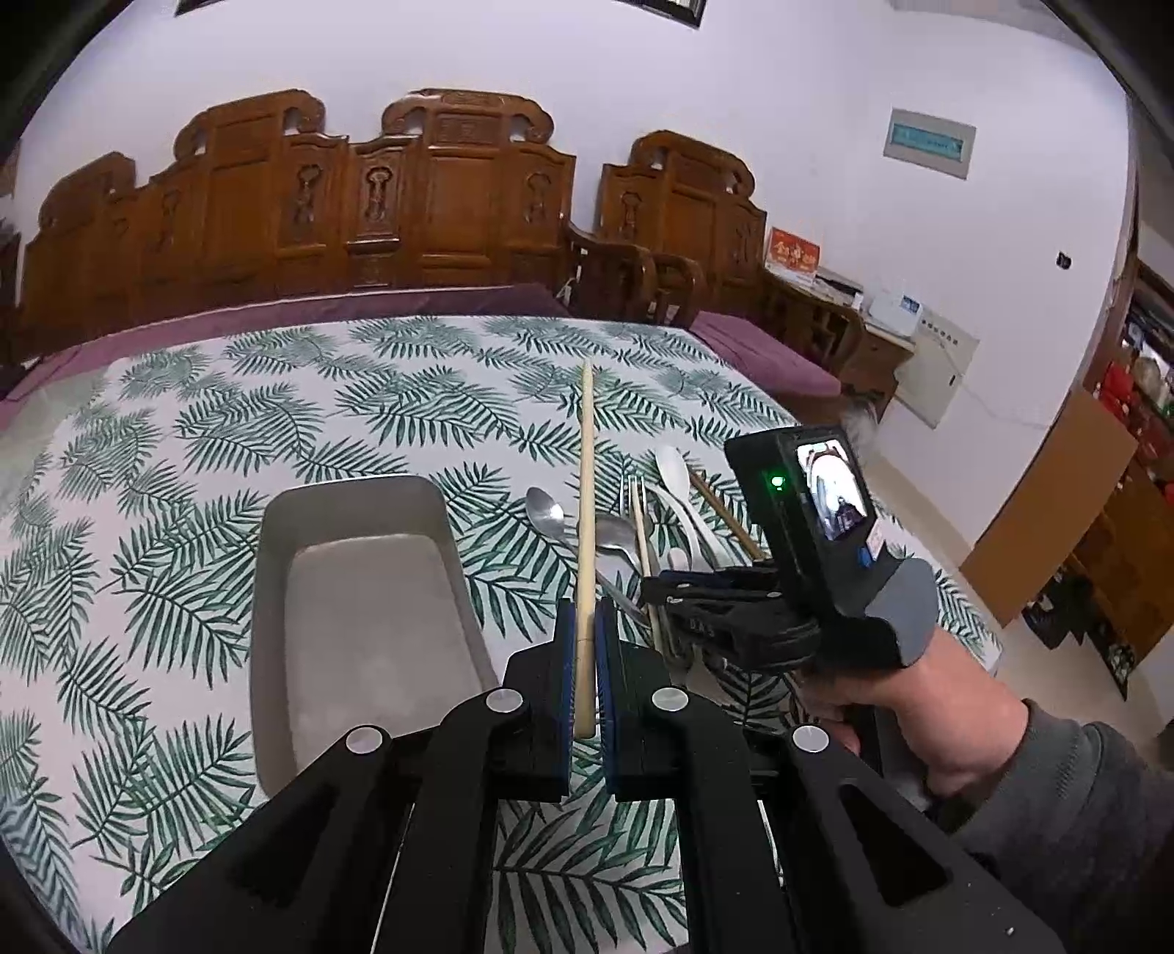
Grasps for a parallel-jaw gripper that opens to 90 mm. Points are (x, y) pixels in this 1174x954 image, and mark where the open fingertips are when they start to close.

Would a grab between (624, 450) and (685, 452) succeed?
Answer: No

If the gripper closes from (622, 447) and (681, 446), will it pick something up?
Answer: No

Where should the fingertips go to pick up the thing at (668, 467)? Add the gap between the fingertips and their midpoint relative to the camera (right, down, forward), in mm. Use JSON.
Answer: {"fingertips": [[646, 473], [693, 476]], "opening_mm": 51, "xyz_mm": [82, -24, 438]}

